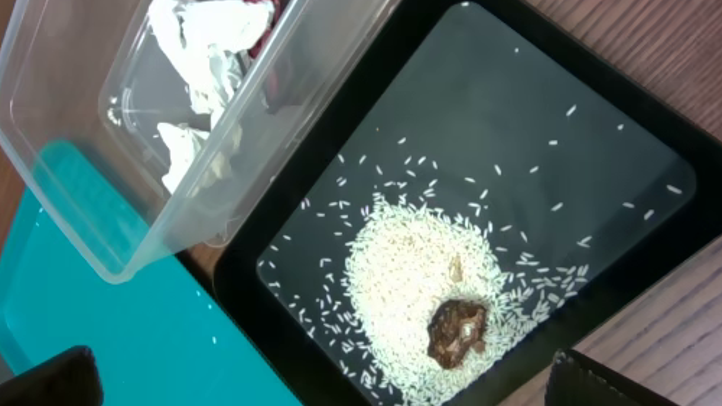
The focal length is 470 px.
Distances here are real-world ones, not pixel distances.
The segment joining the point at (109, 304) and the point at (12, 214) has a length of 18.2 cm.
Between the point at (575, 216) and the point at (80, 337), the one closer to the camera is the point at (575, 216).
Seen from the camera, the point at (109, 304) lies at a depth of 45.0 cm.
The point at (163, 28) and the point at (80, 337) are 35.0 cm apart.
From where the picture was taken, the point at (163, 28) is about 32.6 cm away.
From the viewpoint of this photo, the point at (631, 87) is 24.3 cm away.
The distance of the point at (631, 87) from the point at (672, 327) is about 12.8 cm.
